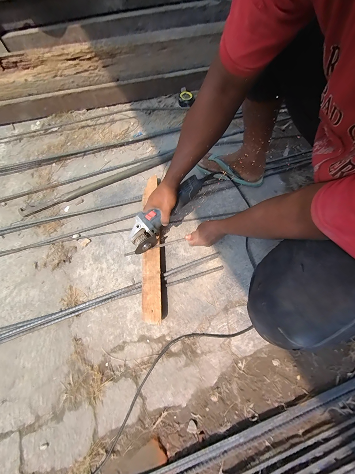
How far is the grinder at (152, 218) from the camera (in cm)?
59.7
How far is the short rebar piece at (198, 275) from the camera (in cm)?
63.4
